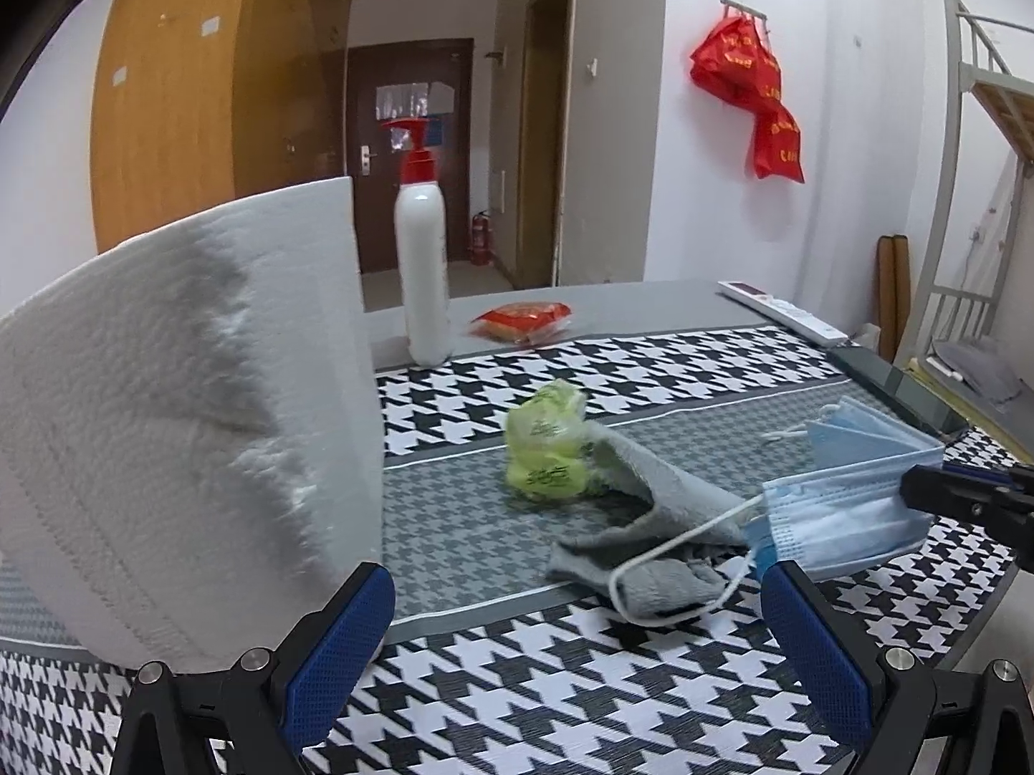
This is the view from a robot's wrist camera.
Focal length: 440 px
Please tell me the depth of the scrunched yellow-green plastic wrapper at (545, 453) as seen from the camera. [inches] ~7.9 inches
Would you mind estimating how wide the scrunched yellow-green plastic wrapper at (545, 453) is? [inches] ~1.5 inches
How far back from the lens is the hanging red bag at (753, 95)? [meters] ~1.006 meters
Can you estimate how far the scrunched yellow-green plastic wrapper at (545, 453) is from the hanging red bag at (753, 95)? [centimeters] ~146.6 centimeters
